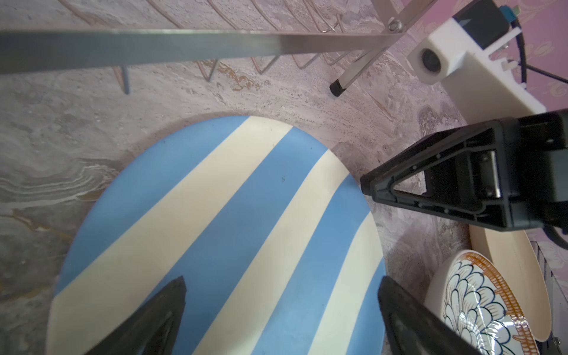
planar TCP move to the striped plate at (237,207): left: 2.8 cm, up: 0.9 cm
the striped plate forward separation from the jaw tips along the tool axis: 4.9 cm
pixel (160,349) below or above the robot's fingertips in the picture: below
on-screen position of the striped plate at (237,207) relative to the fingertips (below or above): above
